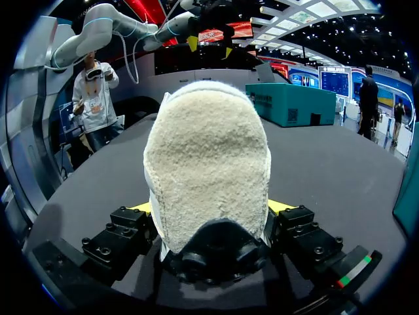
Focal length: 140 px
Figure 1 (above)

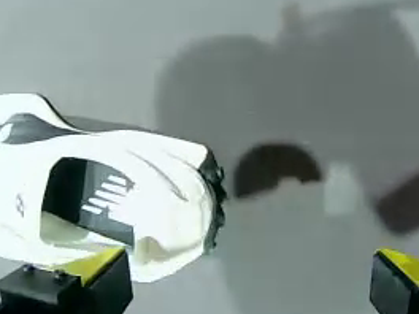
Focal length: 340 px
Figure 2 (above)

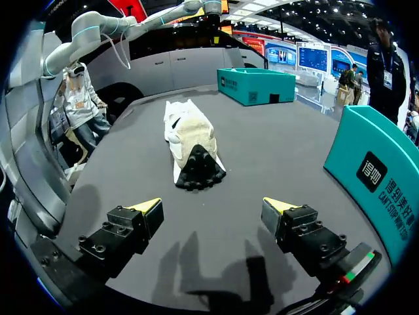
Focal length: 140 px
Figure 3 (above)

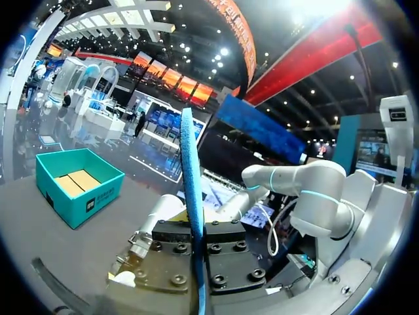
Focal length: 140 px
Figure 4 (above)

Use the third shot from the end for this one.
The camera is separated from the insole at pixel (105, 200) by 23.1 centimetres.
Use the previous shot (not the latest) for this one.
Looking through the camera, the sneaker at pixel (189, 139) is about 18.4 centimetres away.
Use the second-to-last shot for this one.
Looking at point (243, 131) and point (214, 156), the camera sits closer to point (214, 156).
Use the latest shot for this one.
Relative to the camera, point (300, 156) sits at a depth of 247.1 centimetres.
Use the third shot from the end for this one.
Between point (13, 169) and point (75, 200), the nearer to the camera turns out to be point (13, 169).
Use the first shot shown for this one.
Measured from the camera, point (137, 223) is 6.4 centimetres away.
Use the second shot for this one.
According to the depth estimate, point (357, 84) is 24.4 centimetres from the camera.
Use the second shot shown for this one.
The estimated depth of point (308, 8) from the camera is 24.2 centimetres.
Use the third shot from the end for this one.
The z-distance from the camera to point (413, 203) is 24.8 centimetres.
